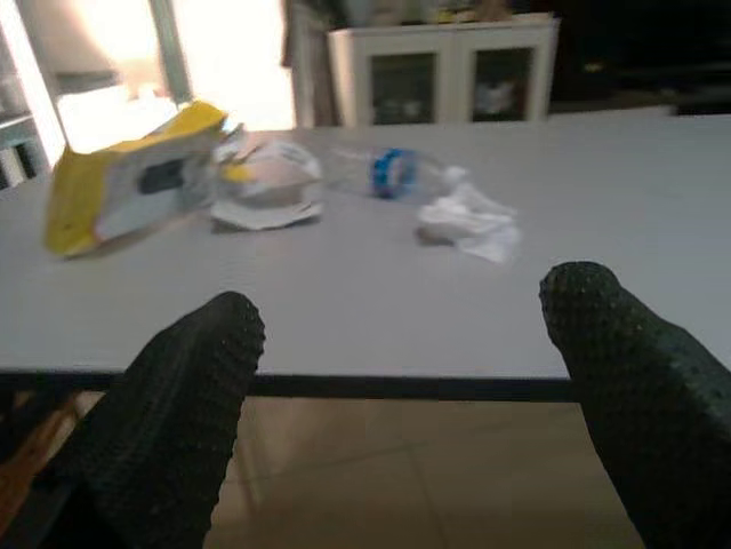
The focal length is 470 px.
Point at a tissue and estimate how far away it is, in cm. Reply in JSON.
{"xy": [471, 223], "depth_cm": 33.5}
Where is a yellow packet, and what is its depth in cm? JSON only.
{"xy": [131, 178], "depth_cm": 38.7}
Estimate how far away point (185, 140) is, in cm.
40.3
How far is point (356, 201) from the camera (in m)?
0.444
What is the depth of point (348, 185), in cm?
47.4
